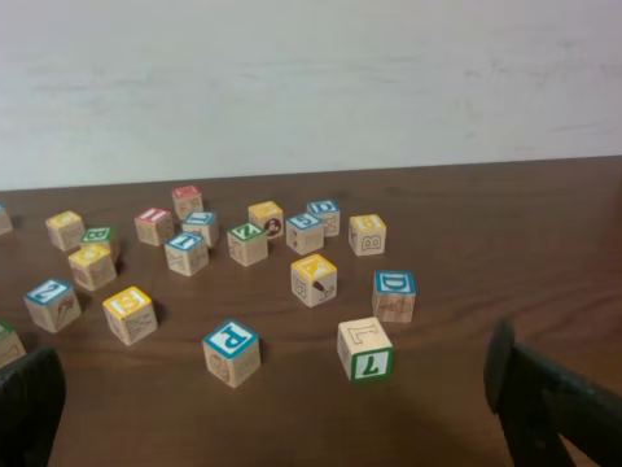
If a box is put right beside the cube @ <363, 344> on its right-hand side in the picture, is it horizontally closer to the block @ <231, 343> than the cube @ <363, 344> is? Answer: No
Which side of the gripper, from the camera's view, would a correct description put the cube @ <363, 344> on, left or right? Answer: Right
